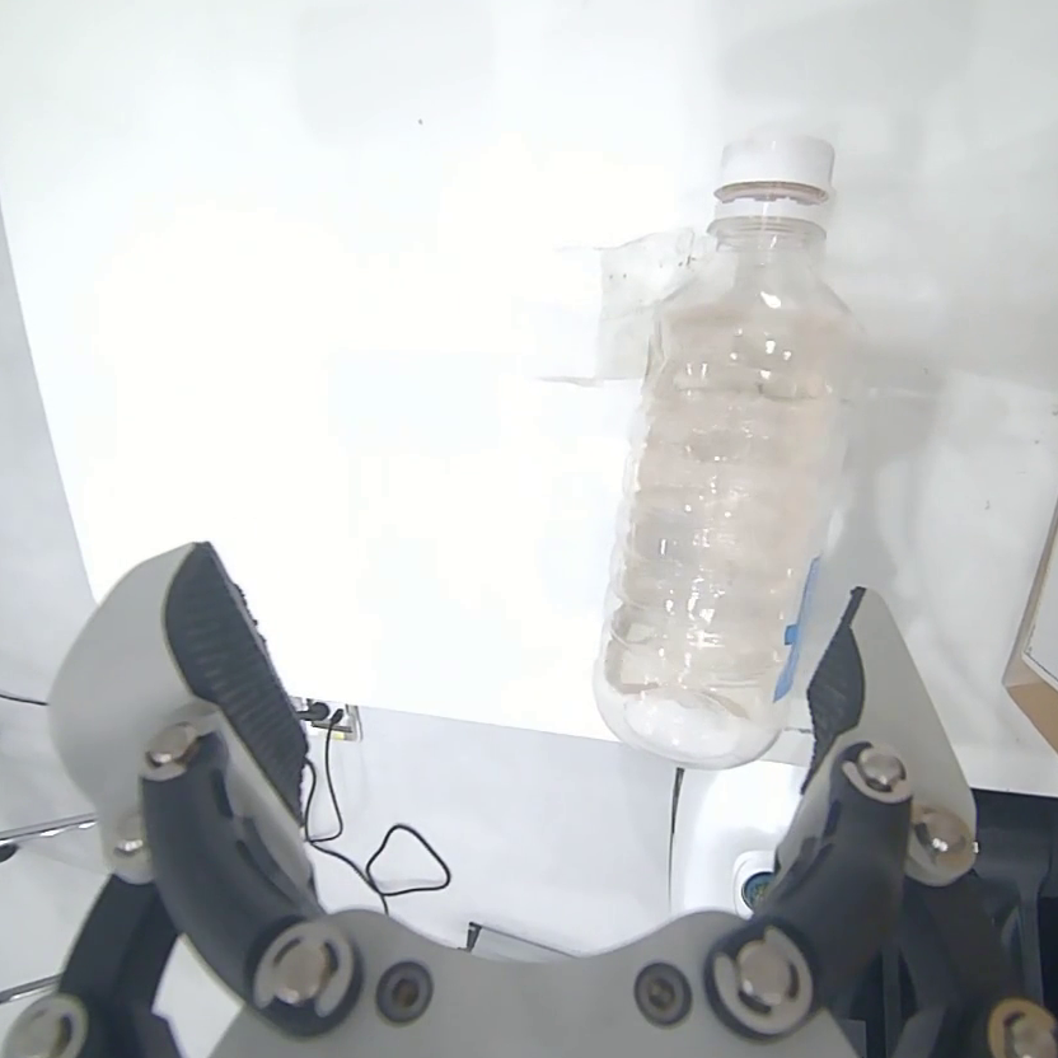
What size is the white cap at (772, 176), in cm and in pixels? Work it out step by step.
True size ≈ 2.7 cm
Opposite edges: (720, 175), (830, 178)
Size in pixels = sqrt((830 - 720)^2 + (178 - 175)^2) = 110 px
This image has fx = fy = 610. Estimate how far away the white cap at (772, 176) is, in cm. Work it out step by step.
Distance from the camera = focal length * true size / size in pixels = 610 * 2.7 / 110 = 15.0 cm
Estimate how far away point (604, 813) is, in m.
1.04
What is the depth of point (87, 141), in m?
0.24
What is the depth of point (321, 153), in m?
0.22
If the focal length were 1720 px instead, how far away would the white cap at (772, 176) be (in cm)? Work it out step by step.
Distance from the camera = focal length * true size / size in pixels = 1720 * 2.7 / 110 = 42.2 cm
